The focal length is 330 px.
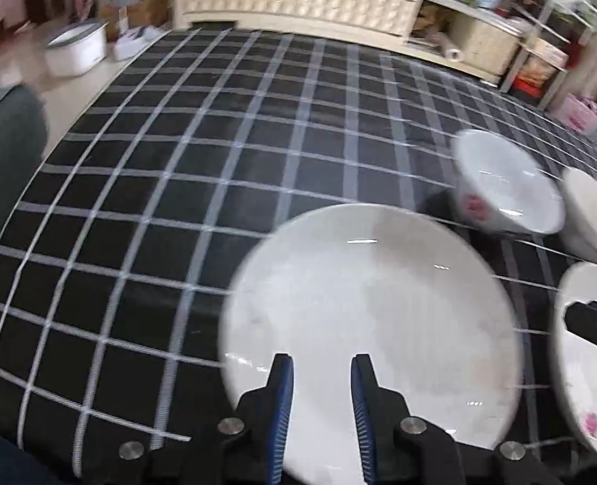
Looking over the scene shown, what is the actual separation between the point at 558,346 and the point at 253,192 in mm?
264

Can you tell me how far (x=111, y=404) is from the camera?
0.16 meters

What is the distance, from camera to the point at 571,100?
4.168ft

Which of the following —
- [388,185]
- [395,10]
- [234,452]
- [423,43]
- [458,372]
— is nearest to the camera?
[234,452]

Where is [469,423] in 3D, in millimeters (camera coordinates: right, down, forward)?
(106, 112, 163)

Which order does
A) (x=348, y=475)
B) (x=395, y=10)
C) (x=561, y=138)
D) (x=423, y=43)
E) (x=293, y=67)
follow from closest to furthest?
1. (x=348, y=475)
2. (x=293, y=67)
3. (x=561, y=138)
4. (x=395, y=10)
5. (x=423, y=43)

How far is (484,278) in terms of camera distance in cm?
20.4

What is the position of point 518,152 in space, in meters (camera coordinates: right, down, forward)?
(0.214, -0.095, 0.265)

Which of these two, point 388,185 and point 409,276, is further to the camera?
point 388,185

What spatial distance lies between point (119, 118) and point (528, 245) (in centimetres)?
44.4

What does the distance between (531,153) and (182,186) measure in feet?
1.48

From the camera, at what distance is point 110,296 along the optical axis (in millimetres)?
196

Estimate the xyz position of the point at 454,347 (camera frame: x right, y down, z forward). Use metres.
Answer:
(0.105, 0.069, 0.196)

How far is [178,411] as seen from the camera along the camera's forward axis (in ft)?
0.53

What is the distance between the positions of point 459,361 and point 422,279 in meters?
0.06

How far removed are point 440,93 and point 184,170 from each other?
0.37 m

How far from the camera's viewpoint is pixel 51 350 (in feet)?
0.55

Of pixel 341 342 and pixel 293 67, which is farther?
pixel 293 67

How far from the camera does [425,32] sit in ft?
4.83

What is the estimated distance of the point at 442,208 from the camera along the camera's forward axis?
0.28 meters

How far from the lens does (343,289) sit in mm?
206

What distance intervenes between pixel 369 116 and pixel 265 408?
1.091 feet
